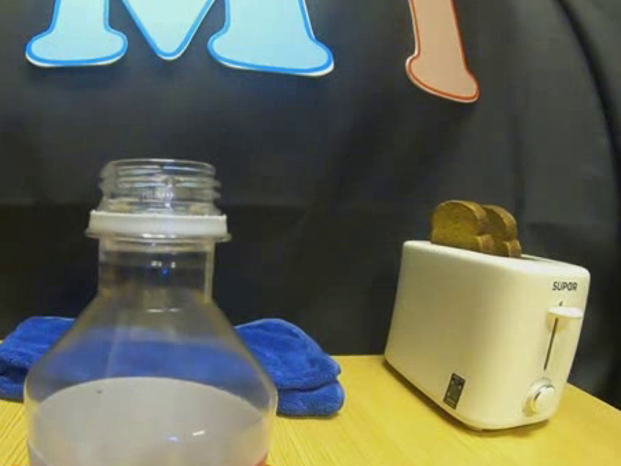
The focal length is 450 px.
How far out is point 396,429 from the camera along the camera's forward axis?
0.33m

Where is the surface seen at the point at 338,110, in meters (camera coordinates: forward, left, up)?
(0.509, -0.043, 0.163)

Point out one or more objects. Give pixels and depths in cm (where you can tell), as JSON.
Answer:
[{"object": "white toaster", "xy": [489, 330], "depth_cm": 32.8}, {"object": "folded blue towel", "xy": [283, 359], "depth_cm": 39.3}, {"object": "water bottle", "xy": [151, 428]}]

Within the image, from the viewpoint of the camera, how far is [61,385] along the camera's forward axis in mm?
66

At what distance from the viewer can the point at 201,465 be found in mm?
69

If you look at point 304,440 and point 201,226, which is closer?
point 201,226

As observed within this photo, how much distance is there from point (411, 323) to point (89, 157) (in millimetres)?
389

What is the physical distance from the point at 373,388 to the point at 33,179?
430 mm

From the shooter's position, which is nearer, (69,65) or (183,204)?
(183,204)

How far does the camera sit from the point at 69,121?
15.46 inches

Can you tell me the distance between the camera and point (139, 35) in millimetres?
418

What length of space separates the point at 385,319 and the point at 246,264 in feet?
0.66

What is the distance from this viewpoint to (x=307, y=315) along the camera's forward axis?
1.678 feet

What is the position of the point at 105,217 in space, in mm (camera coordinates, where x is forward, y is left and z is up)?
(73, 37, 4)

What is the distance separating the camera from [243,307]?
1.585 feet

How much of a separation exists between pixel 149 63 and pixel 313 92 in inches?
7.45

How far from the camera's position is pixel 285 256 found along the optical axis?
1.621ft
